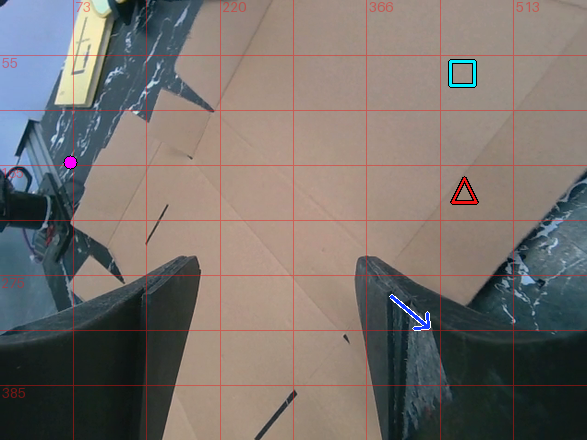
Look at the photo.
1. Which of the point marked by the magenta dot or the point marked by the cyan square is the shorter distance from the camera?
the point marked by the cyan square
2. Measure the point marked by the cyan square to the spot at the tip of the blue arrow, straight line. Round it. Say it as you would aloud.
twenty-one centimetres
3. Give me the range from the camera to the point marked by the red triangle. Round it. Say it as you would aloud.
twenty-two centimetres
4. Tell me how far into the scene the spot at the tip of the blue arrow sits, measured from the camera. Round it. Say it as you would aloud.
eight centimetres
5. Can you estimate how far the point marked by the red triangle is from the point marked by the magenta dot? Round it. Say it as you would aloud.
sixty-five centimetres
